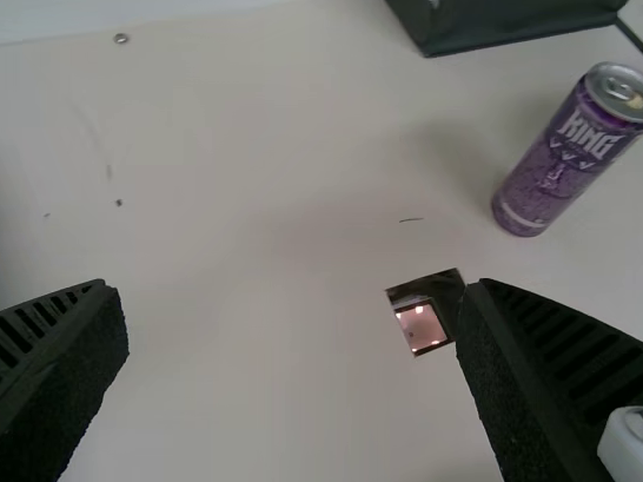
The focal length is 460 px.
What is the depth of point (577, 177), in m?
0.340
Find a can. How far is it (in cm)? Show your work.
Pixel: (577, 152)
Endpoints: (547, 125), (599, 176)
Apparent span = sqrt((599 - 547)^2 + (176 - 125)^2) = 73 px
Actual span ≈ 5.4 cm
Distance from the camera = focal length * actual span / apparent span = 460 * 5.4 / 73 = 34.0 cm
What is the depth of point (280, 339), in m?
0.355
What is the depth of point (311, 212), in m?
0.410
